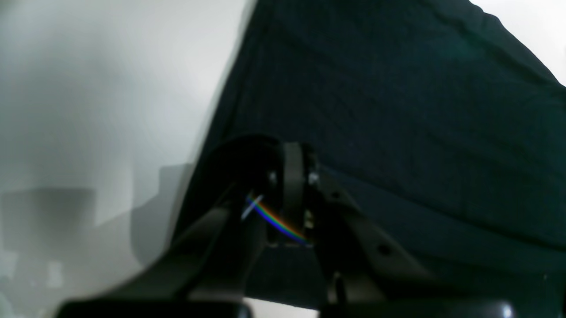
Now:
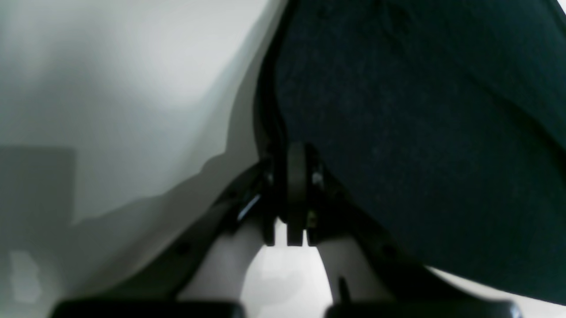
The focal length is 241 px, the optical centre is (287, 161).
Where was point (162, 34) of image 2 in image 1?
[102, 179]
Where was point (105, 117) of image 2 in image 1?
[65, 245]
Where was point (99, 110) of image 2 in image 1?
[61, 241]
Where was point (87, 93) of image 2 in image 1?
[52, 231]
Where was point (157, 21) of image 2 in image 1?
[98, 171]
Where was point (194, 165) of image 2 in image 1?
[133, 268]
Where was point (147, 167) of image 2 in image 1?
[97, 275]
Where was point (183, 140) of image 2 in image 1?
[123, 251]
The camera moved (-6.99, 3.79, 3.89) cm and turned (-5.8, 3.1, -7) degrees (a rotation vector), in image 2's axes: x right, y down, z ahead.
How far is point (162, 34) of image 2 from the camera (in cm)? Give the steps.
Match in image 1: (102, 179)
Lens distortion: small
With the camera's turn undone = (102, 179) rotated by (5.8, -3.1, 7) degrees = (81, 130)
Parallax in y = 130 - 34 = 96 px
Pixels from centre = 130 - 161 = -31 px
Depth = (focal length * move down - pixels from centre * move ahead) / parallax = (241 * 3.79 - (-31) * 3.89) / 96 = (913.39 - (-120.59)) / 96 = 1033.98 / 96 = 10.8 cm
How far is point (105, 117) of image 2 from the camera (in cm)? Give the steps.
Match in image 1: (65, 245)
Lens distortion: small
With the camera's turn undone = (65, 245) rotated by (5.8, -3.1, 7) degrees = (38, 193)
Parallax in y = 193 - 117 = 76 px
Pixels from centre = 193 - 161 = 32 px
Depth = (focal length * move down - pixels from centre * move ahead) / parallax = (241 * 3.79 - 32 * 3.89) / 76 = (913.39 - 124.48) / 76 = 788.91 / 76 = 10.4 cm
